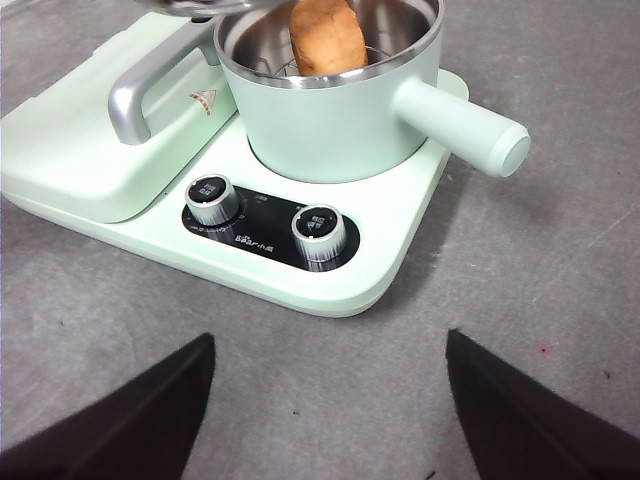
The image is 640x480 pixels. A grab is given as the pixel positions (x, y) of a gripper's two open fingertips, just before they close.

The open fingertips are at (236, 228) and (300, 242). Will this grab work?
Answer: No

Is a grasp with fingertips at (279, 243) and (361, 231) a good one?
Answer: Yes

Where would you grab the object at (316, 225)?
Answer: [[280, 246], [361, 229]]

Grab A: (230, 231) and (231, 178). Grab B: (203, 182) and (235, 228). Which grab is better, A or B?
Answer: B

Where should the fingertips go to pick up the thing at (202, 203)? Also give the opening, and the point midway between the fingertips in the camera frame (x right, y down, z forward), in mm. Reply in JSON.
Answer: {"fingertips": [[182, 190], [257, 214]], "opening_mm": 67, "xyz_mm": [-79, -26, 326]}

